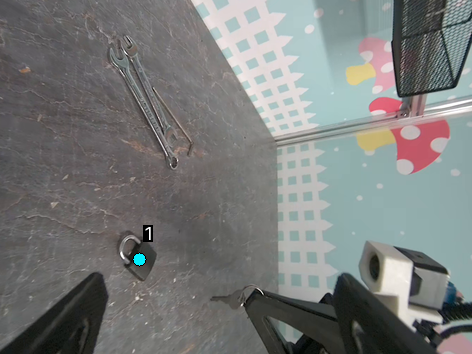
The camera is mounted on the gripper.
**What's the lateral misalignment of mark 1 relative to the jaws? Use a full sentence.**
For the fingers to line up with mark 1, the hand should shift 89 mm to the left.

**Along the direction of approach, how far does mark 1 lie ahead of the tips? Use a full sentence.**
In the gripper's forward direction, the gap from the tips to mark 1 measures 130 mm.

